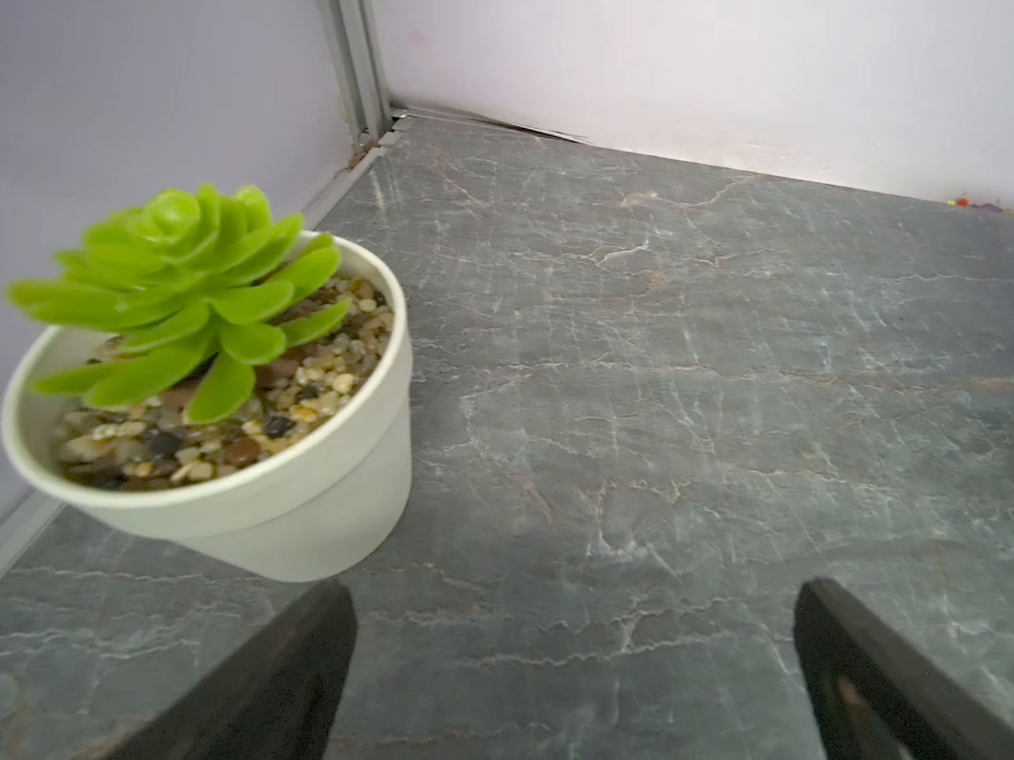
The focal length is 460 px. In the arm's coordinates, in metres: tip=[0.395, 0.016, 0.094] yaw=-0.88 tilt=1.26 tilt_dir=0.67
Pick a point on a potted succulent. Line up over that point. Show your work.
Potted succulent: pixel (209, 393)
Where the gripper would land: (544, 691)
Error right in the image ≈ -0.086 m
Error up in the image ≈ 0.039 m
Image right, in the arm's axes = (cos(yaw), sin(yaw)) = (cos(-0.88), sin(-0.88)) = (0.637, -0.771)
Image up, in the arm's axes = (-sin(yaw), cos(yaw)) = (0.771, 0.637)
Move = error right * image right + error up * image up = -0.086 * (0.637, -0.771) + 0.039 * (0.771, 0.637) = (-0.025, 0.091) m
Goal = tip + move = (0.395, 0.016) + (-0.025, 0.091) = (0.370, 0.107) m
Distance to move = sqrt((-0.025)^2 + 0.091^2) = 0.094 m
Lined up before moving (within 0.02 m)? 0.094 >= 0.02, so no
